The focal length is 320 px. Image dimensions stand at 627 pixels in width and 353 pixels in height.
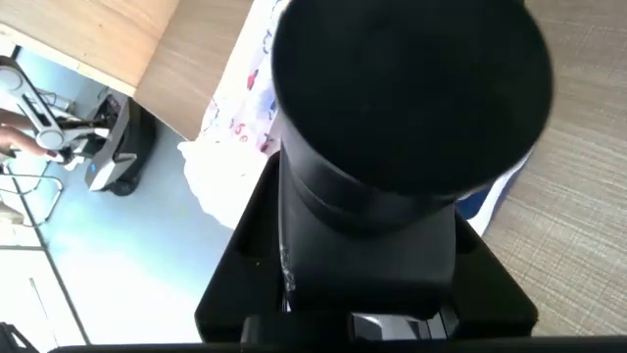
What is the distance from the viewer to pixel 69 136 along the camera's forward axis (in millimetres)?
1566

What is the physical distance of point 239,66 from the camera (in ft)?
1.37

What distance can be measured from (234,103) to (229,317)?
0.38 m

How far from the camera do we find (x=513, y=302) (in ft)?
0.24

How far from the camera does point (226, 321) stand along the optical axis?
6.7 centimetres

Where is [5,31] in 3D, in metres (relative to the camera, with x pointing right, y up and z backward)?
(-0.527, 0.244, -0.537)

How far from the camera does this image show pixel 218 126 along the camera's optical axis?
418 mm

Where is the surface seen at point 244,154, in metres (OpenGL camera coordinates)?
(-0.085, 0.025, -0.389)

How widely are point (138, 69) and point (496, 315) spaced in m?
0.79

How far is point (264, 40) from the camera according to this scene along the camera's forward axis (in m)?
0.42

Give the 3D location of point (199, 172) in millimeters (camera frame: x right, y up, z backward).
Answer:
(-133, 4, -369)

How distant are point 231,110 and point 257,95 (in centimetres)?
3.9

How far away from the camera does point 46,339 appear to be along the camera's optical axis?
1.78 m

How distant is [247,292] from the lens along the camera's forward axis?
0.240 ft

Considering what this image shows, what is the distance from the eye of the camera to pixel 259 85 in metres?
0.42
